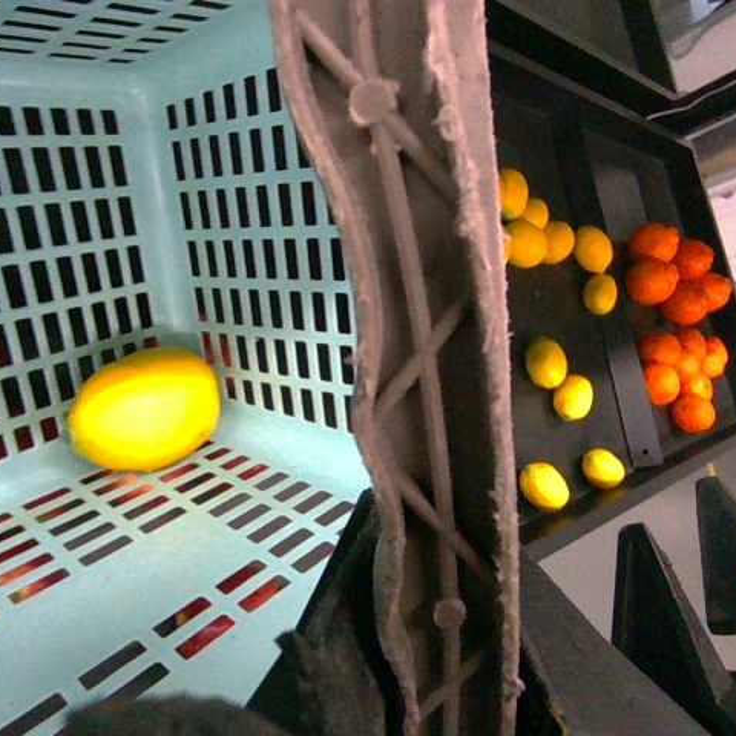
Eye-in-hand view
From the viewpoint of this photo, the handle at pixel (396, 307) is 6.8 centimetres away.
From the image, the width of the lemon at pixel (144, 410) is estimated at 7.8 centimetres.
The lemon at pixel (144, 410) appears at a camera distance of 30.1 centimetres.
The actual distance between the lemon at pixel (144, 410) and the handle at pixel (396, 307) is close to 25.8 centimetres.
